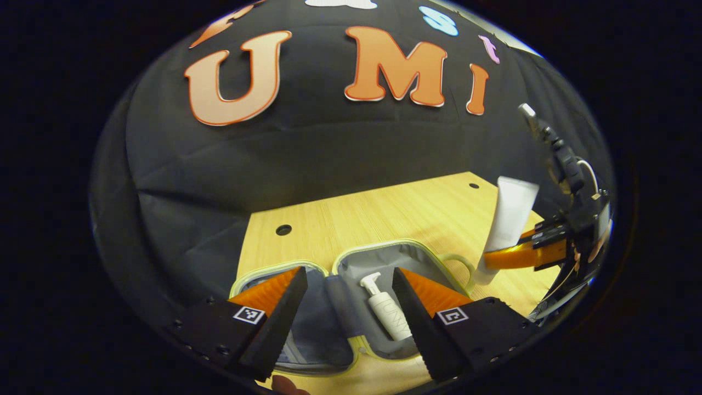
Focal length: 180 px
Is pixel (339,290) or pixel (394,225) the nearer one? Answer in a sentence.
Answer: Of the two, pixel (339,290) and pixel (394,225), the one nearest the camera is pixel (339,290).
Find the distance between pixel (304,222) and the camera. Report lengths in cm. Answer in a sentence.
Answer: The z-distance from the camera to pixel (304,222) is 60.4 centimeters.
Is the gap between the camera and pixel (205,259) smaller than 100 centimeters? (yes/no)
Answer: Yes.
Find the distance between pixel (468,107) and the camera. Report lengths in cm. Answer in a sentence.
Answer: Pixel (468,107) lies at roughly 50.9 centimeters from the camera.
